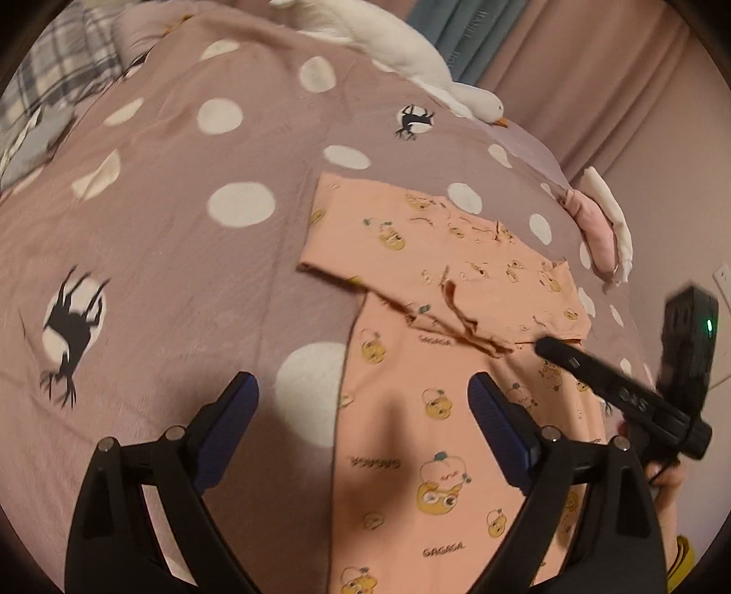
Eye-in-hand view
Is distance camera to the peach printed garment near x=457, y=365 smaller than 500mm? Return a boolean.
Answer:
true
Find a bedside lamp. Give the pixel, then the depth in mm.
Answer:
I'd need a view that shows the bedside lamp, and this one doesn't.
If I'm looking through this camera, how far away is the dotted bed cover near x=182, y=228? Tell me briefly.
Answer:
208mm from the camera.
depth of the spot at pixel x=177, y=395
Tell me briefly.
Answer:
I'd estimate 140mm.
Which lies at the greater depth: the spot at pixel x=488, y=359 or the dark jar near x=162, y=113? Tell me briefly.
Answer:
I don't see a dark jar.
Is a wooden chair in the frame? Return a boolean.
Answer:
false
